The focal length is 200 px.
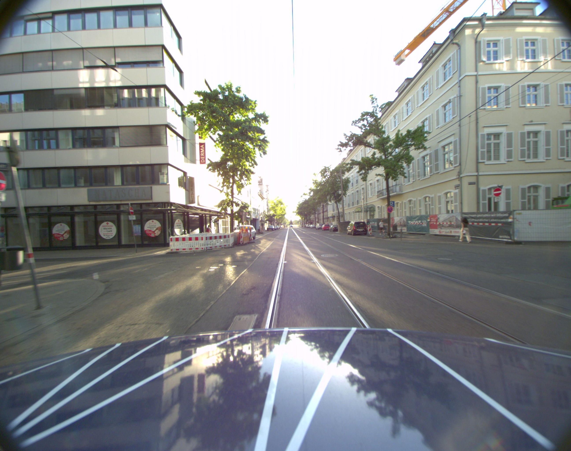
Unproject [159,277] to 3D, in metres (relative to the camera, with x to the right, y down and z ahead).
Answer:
(-4.61, 1.78, 7.26)

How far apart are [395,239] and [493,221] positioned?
20.9 feet

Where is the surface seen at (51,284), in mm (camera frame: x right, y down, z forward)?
(-8213, 1981, 7013)

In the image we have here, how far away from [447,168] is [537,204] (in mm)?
6547

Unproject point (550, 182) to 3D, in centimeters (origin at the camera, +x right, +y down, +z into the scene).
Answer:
(1985, -336, 1506)

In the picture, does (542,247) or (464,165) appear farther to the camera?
(464,165)

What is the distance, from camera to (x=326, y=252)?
37.1ft

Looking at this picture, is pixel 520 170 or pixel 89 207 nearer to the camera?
pixel 520 170

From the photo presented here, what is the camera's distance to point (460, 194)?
15.9 meters

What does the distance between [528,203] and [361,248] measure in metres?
14.2

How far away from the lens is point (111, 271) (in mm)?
8455

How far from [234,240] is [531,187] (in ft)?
77.9

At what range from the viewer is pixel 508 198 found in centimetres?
1514

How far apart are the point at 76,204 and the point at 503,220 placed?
1179 inches

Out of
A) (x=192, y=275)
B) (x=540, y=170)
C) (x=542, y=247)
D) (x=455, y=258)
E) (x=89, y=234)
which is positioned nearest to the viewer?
(x=192, y=275)

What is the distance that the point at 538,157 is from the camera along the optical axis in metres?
15.2

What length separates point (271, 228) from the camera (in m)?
57.1

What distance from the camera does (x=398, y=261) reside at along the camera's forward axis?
857 centimetres

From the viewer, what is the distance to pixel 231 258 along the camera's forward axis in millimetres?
10663

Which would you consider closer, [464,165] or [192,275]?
[192,275]

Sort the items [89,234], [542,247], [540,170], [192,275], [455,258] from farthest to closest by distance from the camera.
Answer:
[89,234], [540,170], [542,247], [455,258], [192,275]

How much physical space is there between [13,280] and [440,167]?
27159 millimetres

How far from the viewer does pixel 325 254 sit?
1082cm
